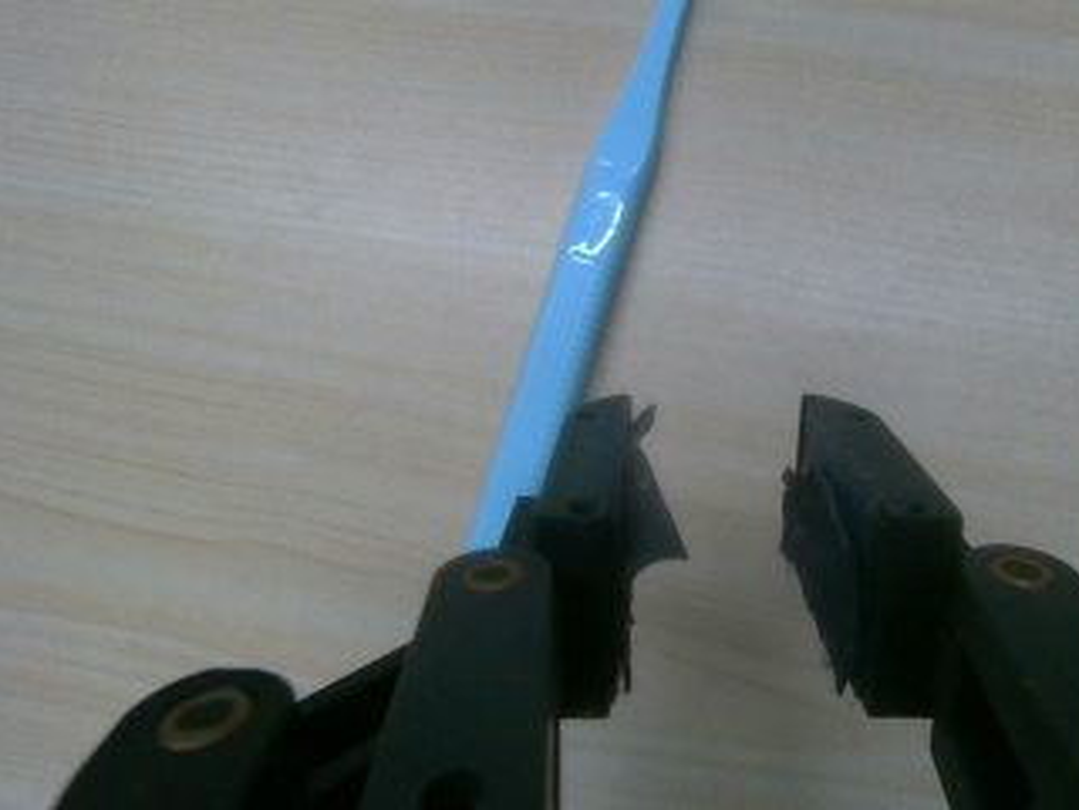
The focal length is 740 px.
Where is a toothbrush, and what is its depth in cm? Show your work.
Pixel: (598, 234)
Edges: (555, 268), (616, 287)
Size in the image = sqrt((616 - 555)**2 + (287 - 268)**2) = 64 px
Real size ~ 1.3 cm
Distance = focal length * real size / size in the image = 740 * 1.3 / 64 = 15.0 cm
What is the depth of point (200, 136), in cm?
16.0
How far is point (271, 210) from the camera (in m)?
0.156
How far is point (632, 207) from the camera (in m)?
0.146
